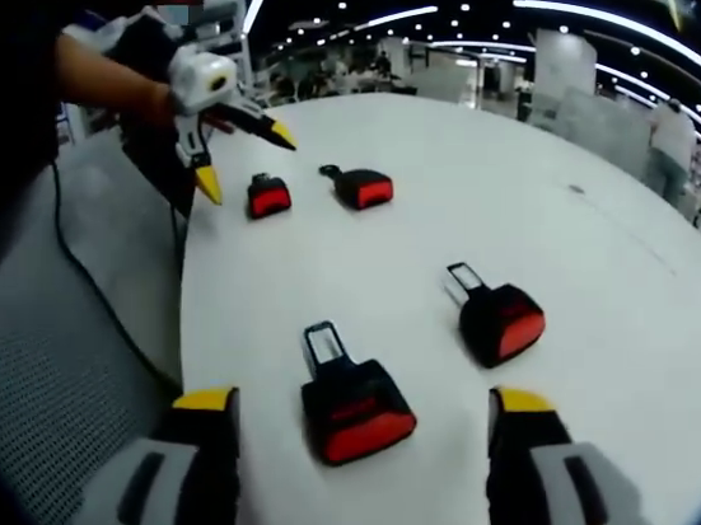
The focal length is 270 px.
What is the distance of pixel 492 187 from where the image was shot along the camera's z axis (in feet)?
1.143

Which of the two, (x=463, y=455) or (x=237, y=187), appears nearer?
(x=463, y=455)

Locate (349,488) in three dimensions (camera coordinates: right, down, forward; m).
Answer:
(-0.001, 0.113, 0.100)

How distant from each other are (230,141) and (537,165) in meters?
0.846

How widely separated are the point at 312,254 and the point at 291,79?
234.30 inches

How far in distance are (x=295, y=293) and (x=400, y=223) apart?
136 millimetres

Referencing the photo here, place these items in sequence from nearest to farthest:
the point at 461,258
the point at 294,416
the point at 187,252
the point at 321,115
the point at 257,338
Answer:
the point at 294,416, the point at 257,338, the point at 461,258, the point at 187,252, the point at 321,115

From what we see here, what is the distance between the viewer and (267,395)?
144mm

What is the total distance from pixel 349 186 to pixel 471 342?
0.213 metres

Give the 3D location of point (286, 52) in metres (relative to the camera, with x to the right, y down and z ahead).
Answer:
(-1.338, -4.484, 4.312)

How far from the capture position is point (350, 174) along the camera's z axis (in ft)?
1.039

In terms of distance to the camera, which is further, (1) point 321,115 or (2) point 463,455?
(1) point 321,115

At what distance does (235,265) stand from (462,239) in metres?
0.225

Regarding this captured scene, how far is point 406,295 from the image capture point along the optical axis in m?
0.201

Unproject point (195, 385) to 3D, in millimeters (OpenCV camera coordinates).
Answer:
(-106, 83, 147)

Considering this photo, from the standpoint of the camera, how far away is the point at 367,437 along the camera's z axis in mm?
105

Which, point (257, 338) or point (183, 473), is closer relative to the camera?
point (183, 473)

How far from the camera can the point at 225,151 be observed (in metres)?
0.629

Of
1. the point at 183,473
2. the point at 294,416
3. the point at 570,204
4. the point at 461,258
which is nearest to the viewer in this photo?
the point at 183,473

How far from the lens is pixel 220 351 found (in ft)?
0.556

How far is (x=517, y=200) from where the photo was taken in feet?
1.048

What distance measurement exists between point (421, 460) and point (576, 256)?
271 mm

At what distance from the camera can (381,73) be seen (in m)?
4.764
